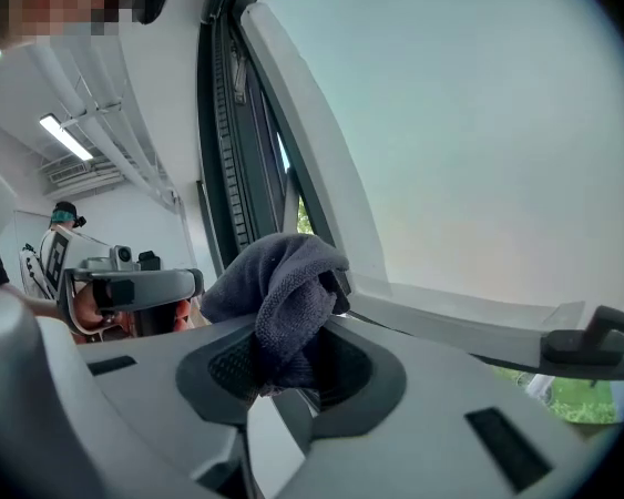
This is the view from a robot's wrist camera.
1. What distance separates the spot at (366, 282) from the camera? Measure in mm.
~313 mm
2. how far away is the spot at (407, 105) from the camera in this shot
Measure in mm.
~138 mm
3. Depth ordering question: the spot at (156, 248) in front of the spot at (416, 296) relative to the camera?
no
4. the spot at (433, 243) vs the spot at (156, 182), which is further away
the spot at (156, 182)
